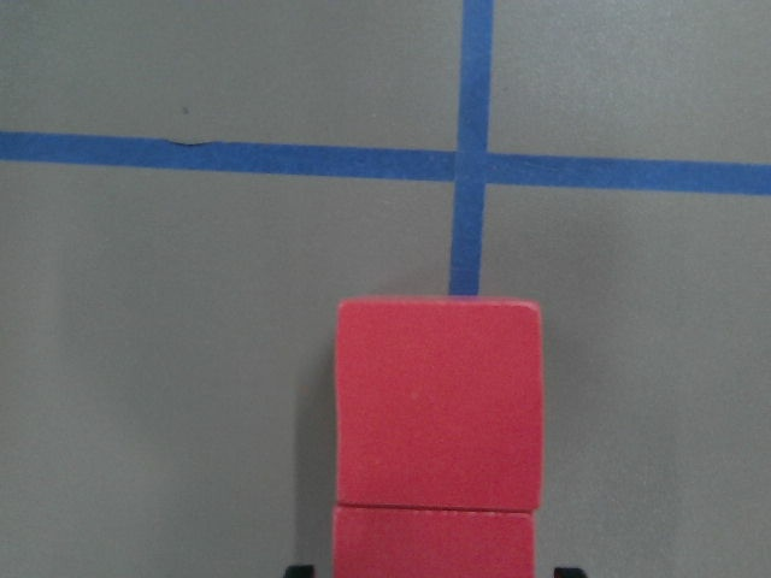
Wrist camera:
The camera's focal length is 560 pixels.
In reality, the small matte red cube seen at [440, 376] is 2.0 in wide.
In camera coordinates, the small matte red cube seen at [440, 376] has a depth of 5.3 in.
